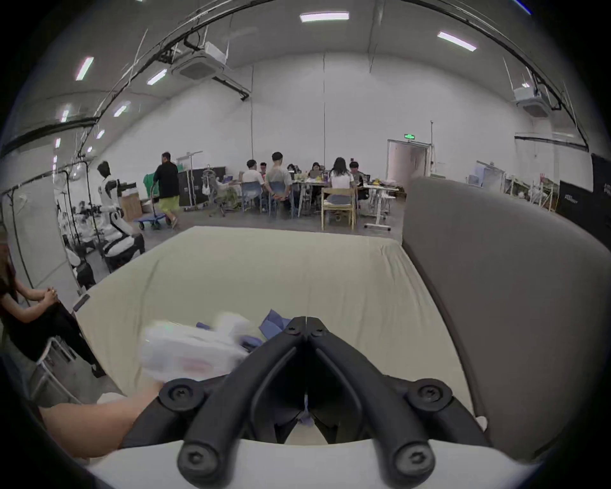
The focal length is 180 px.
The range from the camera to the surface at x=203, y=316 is 61 cm.
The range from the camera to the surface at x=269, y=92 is 474 cm.
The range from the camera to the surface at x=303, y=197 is 415 cm.
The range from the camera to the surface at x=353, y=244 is 125 cm.
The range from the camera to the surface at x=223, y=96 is 495 cm.
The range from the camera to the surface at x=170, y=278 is 83 cm.
